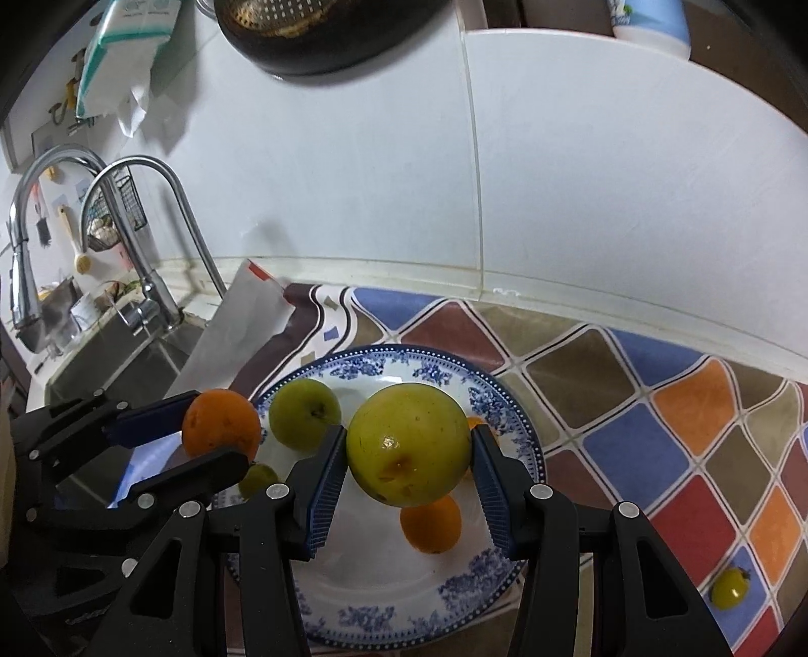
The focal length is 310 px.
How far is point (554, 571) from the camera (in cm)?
4.8
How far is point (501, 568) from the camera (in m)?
0.122
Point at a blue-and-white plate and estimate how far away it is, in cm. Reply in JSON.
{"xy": [454, 596], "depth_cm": 11.6}
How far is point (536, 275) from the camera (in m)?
0.217
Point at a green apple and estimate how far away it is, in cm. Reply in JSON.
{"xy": [302, 412], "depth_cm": 18.2}
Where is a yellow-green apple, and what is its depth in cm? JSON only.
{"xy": [409, 449], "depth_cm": 9.5}
